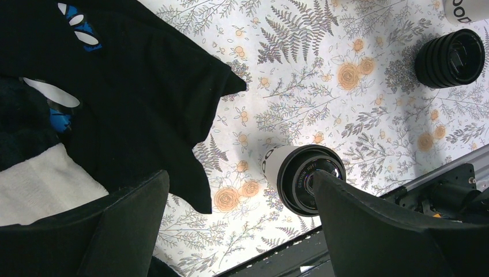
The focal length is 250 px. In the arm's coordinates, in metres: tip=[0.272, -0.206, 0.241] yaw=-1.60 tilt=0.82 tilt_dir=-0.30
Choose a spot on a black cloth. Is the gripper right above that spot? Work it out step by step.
Black cloth: at (27, 134)
Spot straight below the gripper: (202, 142)
Error right in the picture ~ -0.176 m
Error up in the picture ~ 0.016 m
Picture right, in the arm's axes = (cos(yaw), sin(yaw)) = (cos(-1.60), sin(-1.60)) = (-0.029, -1.000)
Picture up, in the arm's axes = (-sin(yaw), cos(yaw)) = (1.000, -0.029)
Move = error right * picture right + error up * picture up = -0.176 * (-0.029, -1.000) + 0.016 * (1.000, -0.029) = (0.021, 0.176) m
Goal = tip + move = (0.272, -0.206) + (0.021, 0.176) = (0.293, -0.030) m
Length of the move = sqrt(0.021**2 + 0.176**2) = 0.177 m
Lined up (within 0.02 m)? 0.177 >= 0.02, so no
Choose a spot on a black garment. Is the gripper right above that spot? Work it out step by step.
Black garment: at (148, 83)
Spot straight below the gripper: (202, 142)
Error right in the picture ~ -0.067 m
Error up in the picture ~ 0.076 m
Picture right, in the arm's axes = (cos(yaw), sin(yaw)) = (cos(-1.60), sin(-1.60)) = (-0.029, -1.000)
Picture up, in the arm's axes = (-sin(yaw), cos(yaw)) = (1.000, -0.029)
Move = error right * picture right + error up * picture up = -0.067 * (-0.029, -1.000) + 0.076 * (1.000, -0.029) = (0.078, 0.065) m
Goal = tip + move = (0.272, -0.206) + (0.078, 0.065) = (0.350, -0.141) m
Length of the move = sqrt(0.078**2 + 0.065**2) = 0.102 m
Lined up (within 0.02 m)? 0.102 >= 0.02, so no
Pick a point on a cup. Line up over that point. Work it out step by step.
Cup: at (290, 164)
Spot straight below the gripper: (202, 142)
Error right in the picture ~ 0.093 m
Error up in the picture ~ -0.020 m
Picture right, in the arm's axes = (cos(yaw), sin(yaw)) = (cos(-1.60), sin(-1.60)) = (-0.029, -1.000)
Picture up, in the arm's axes = (-sin(yaw), cos(yaw)) = (1.000, -0.029)
Move = error right * picture right + error up * picture up = 0.093 * (-0.029, -1.000) + (-0.020) * (1.000, -0.029) = (-0.023, -0.092) m
Goal = tip + move = (0.272, -0.206) + (-0.023, -0.092) = (0.249, -0.298) m
Length of the move = sqrt((-0.023)**2 + (-0.092)**2) = 0.095 m
Already lined up (within 0.02 m)? 0.095 >= 0.02, so no
